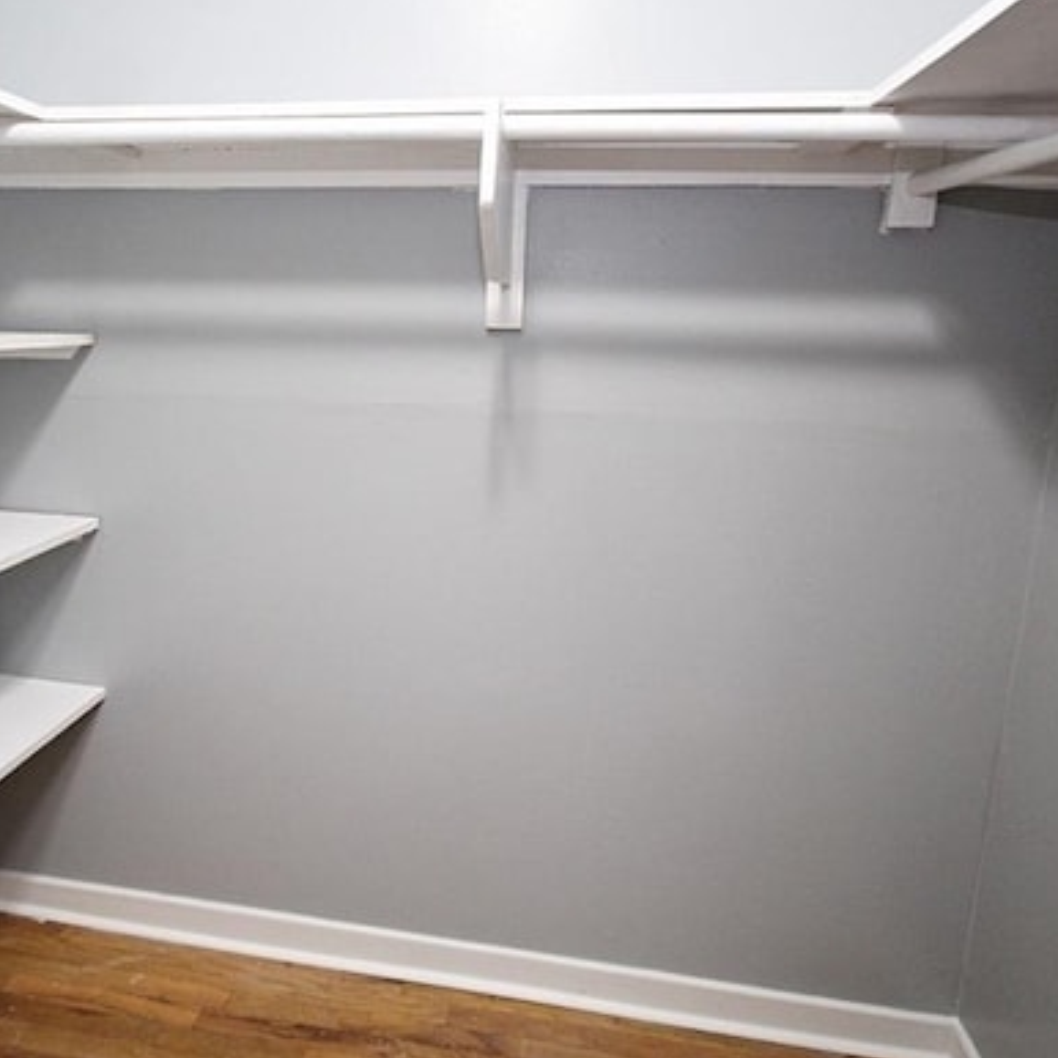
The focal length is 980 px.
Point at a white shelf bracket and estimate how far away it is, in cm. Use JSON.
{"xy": [500, 226], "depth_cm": 131.0}
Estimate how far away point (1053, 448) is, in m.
1.44
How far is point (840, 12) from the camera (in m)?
1.42
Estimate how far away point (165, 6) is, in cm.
157.4
